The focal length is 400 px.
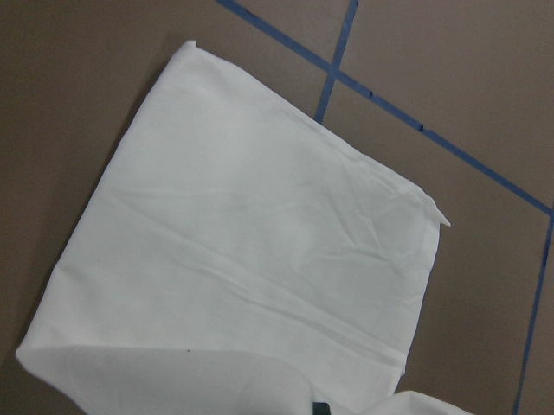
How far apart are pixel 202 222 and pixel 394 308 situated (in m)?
0.224

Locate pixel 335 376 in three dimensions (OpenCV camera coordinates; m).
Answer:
(0.056, 0.160, 0.386)

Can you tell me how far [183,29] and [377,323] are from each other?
0.330 metres

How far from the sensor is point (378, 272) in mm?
412

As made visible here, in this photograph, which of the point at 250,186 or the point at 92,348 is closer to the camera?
the point at 92,348

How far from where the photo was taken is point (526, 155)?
0.532 metres

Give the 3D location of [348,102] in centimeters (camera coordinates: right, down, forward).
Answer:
(7.1, -10.8, 40.5)

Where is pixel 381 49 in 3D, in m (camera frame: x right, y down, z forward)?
(0.110, -0.169, 0.425)

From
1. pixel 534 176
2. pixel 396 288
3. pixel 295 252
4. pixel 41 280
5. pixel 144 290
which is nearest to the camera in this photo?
pixel 41 280

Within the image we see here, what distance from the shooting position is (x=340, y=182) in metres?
0.395

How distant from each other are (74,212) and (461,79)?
0.442m

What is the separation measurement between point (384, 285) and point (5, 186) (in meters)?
0.342

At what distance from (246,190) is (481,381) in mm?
377

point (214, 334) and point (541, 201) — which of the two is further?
point (541, 201)

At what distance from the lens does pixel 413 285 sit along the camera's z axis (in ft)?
1.418

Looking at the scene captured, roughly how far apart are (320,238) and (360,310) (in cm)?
8.6

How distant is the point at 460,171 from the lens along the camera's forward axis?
0.474 m

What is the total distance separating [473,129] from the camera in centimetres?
48.7

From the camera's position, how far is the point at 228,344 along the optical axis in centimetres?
33.8

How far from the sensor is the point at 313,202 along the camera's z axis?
1.251 feet

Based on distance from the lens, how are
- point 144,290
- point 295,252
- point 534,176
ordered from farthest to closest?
point 534,176, point 295,252, point 144,290

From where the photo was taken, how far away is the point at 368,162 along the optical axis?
411 millimetres

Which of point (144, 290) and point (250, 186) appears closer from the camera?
point (144, 290)
